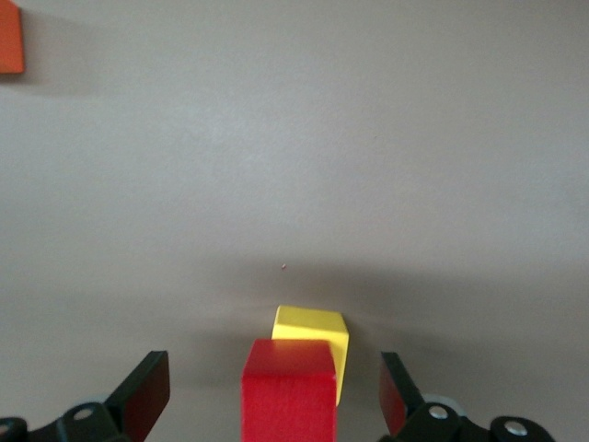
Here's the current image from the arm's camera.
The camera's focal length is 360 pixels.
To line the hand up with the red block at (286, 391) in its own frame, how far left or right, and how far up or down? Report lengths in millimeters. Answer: Right by 5 mm, then down by 26 mm.
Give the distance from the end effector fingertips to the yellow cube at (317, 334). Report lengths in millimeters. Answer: 74 mm.
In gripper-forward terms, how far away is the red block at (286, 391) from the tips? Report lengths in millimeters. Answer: 18 mm.
